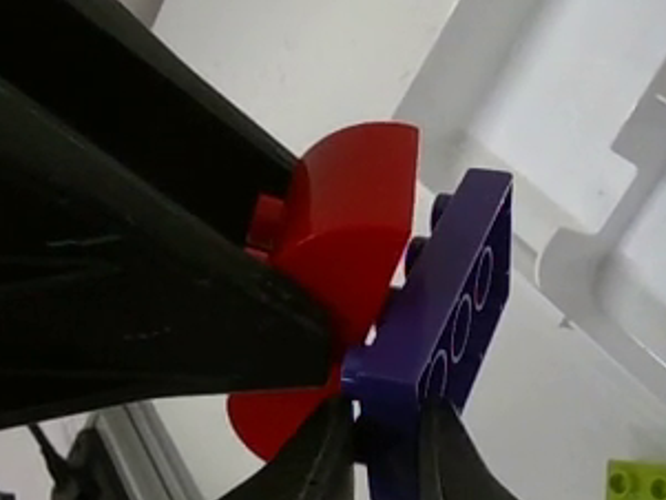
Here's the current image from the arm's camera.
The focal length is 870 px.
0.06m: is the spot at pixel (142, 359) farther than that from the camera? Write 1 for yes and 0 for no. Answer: 1
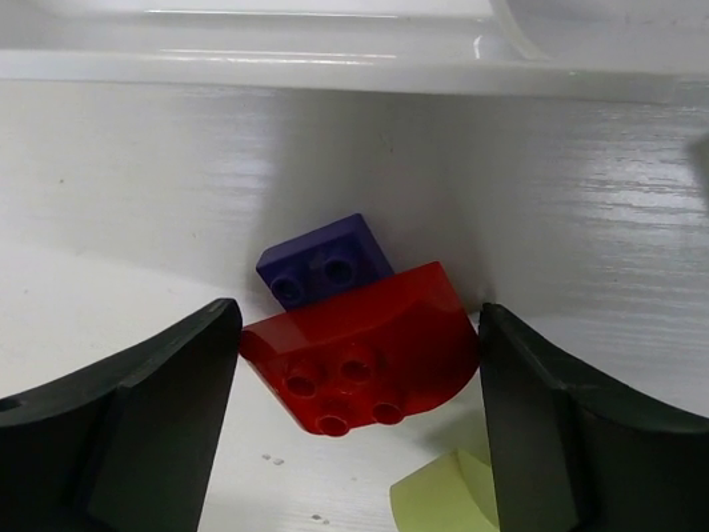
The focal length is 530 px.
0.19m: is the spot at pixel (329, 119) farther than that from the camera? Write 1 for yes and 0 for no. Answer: 0
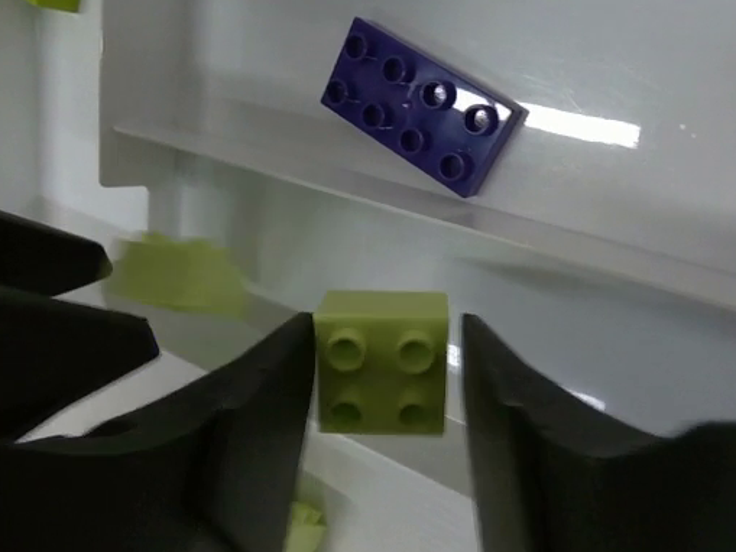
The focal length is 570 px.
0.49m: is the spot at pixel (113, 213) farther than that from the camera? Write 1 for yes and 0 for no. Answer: 0
